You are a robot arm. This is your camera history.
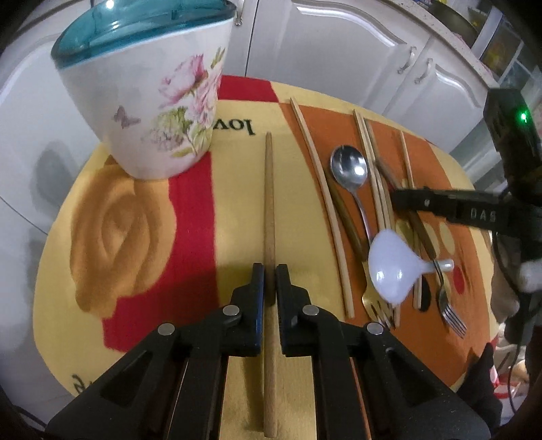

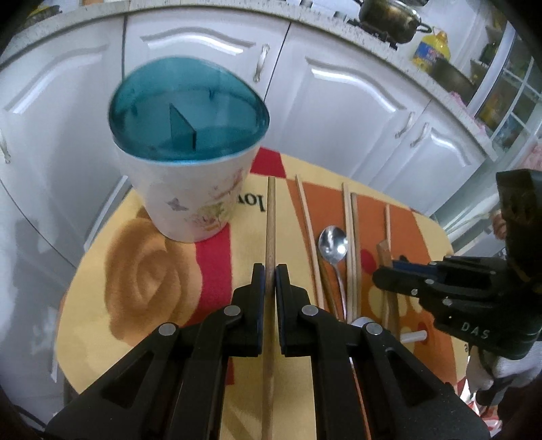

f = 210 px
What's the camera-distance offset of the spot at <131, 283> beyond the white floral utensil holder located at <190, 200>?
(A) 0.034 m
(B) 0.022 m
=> (B)
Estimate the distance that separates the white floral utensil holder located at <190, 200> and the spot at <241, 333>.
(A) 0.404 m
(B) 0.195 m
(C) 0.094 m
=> (C)
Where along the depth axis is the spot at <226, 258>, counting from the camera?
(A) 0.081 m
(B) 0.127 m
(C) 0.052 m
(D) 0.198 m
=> (D)
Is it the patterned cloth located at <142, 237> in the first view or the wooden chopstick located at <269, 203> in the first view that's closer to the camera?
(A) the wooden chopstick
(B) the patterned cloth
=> (B)
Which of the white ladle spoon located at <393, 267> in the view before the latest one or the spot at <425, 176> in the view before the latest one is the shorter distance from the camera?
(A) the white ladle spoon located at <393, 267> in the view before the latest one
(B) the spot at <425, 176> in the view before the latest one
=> (A)
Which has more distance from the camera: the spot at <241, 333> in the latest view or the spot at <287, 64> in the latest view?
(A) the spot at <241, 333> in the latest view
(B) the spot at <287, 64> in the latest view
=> (B)
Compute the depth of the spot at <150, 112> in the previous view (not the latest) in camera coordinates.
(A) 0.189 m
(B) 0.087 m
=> (B)
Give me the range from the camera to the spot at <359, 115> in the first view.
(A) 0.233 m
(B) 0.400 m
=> (A)
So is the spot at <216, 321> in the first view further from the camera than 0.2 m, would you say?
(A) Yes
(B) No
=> (B)
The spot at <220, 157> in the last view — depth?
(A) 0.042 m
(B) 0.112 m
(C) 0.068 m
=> (B)
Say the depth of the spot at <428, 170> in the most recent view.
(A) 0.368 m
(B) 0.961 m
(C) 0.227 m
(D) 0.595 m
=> (D)
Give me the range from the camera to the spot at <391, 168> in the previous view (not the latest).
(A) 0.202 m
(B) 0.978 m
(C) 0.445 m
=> (A)
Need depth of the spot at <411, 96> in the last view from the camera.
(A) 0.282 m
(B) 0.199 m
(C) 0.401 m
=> (C)
